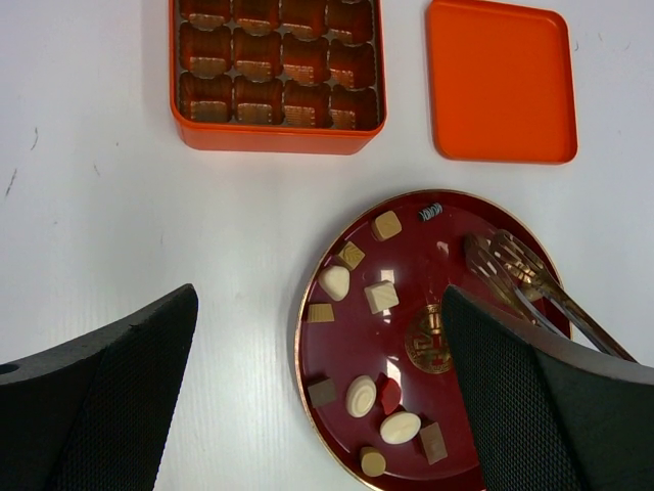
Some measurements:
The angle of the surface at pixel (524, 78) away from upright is 89 degrees.
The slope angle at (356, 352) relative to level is 0 degrees.
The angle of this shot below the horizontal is 75 degrees.
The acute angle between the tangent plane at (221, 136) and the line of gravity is 2 degrees.
